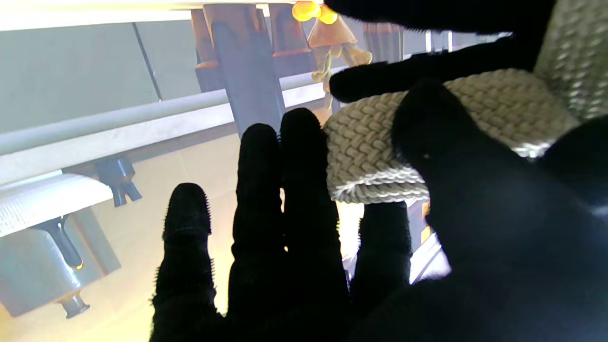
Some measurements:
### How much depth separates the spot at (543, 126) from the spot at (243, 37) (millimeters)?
281 millimetres.

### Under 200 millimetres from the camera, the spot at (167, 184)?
No.

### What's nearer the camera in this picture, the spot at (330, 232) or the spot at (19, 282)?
The spot at (330, 232).

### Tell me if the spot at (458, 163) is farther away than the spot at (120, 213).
No.

